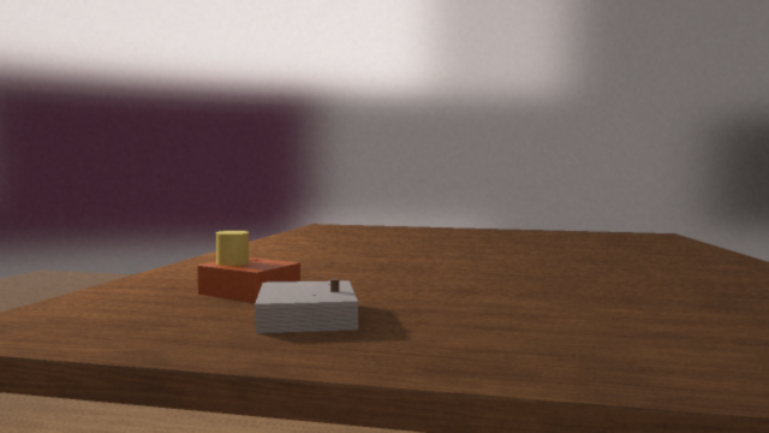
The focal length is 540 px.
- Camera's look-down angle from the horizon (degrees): 4 degrees
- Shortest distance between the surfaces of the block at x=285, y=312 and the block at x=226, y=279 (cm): 1.7 cm
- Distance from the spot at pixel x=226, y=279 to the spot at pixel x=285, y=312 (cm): 16.2 cm
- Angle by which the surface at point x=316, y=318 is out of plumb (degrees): 0 degrees
